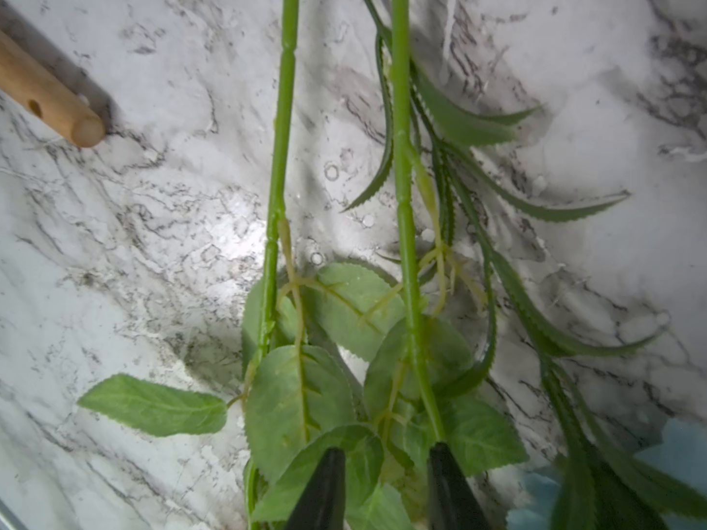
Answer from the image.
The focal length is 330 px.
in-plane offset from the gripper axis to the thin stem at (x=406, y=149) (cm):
right by 0.6 and up by 7.8
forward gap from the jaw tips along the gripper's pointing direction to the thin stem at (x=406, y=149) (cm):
4.1
